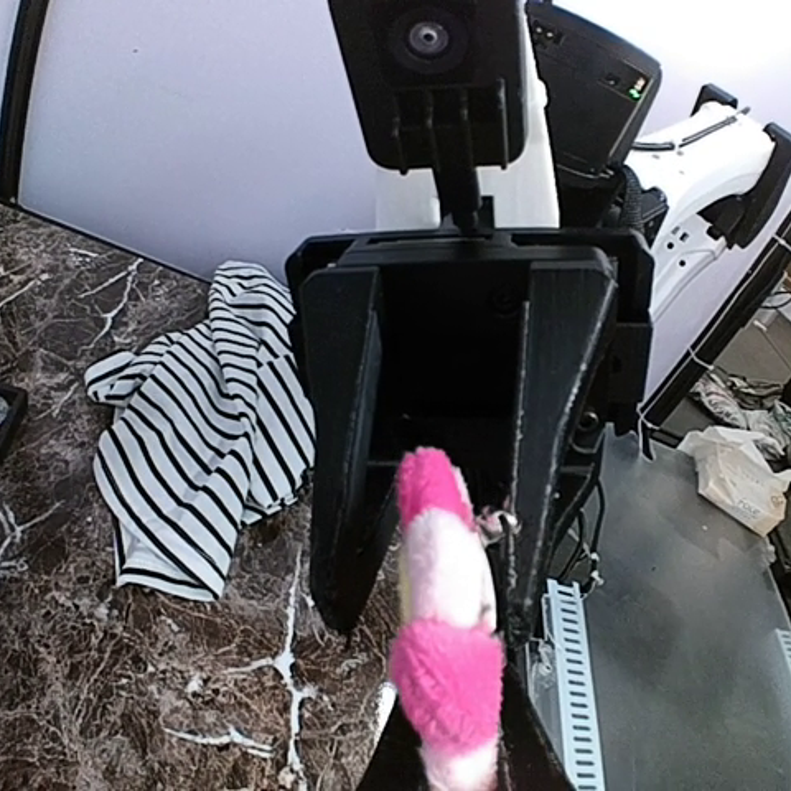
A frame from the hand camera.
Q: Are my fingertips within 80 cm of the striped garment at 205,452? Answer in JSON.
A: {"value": true}
